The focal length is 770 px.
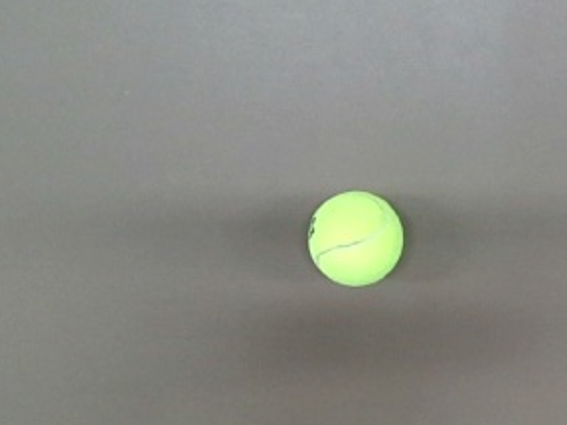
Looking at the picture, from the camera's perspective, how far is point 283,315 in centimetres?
57.7

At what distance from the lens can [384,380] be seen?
0.576 metres

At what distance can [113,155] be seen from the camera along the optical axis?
22.46 inches

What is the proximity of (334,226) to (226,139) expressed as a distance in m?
0.109

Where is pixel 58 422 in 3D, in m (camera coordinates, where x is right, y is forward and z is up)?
(-0.165, 0.615, -0.157)

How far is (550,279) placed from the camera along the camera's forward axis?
544 mm

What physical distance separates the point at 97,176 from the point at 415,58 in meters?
0.241

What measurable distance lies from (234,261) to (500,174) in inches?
8.03

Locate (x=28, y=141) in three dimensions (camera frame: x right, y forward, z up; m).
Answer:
(-0.176, 0.577, 0.051)

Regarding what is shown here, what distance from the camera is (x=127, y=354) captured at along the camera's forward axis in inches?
23.54

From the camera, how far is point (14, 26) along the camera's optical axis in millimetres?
562

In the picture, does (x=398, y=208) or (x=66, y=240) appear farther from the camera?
(x=66, y=240)

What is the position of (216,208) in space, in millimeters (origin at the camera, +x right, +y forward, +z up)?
(-46, 569, 3)

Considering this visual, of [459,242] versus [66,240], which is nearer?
[459,242]

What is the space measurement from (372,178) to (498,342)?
156 mm

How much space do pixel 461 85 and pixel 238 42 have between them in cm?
15.9

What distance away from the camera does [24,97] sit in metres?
0.571

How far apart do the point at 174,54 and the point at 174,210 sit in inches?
4.35

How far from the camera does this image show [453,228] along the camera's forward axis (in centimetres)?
54.7

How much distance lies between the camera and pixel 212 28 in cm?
54.4
